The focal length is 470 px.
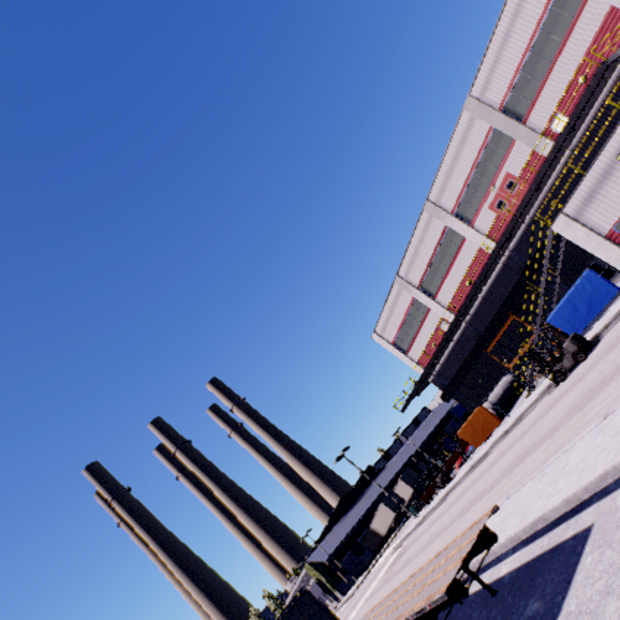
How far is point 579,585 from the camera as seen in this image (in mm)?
6892

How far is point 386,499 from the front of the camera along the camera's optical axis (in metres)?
63.6

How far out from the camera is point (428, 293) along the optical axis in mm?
41794

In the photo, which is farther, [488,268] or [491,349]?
[491,349]

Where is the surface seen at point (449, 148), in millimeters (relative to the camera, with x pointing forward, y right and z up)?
(34452, 10421, 11534)

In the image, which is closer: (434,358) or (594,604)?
(594,604)

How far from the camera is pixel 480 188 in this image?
34211 millimetres

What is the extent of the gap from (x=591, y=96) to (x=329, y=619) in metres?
30.4

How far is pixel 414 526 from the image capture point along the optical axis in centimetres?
4017

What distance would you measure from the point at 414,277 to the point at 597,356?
24104 mm

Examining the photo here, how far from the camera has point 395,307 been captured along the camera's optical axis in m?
45.2

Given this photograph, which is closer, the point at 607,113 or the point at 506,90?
the point at 607,113

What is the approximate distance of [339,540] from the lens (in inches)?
2704

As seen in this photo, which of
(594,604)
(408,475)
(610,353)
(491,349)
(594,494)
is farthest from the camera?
(408,475)

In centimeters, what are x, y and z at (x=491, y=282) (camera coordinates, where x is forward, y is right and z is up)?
(3672, 1490, 213)

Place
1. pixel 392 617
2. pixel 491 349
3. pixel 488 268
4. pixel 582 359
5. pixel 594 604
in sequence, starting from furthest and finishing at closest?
pixel 491 349 → pixel 488 268 → pixel 582 359 → pixel 392 617 → pixel 594 604

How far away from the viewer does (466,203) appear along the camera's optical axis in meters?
35.5

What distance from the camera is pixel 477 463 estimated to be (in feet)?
101

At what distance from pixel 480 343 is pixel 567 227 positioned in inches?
669

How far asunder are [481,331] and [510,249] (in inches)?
323

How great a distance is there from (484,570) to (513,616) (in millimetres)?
4381

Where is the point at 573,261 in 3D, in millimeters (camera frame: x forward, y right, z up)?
(31552, 18755, 3327)

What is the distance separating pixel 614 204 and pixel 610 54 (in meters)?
10.1
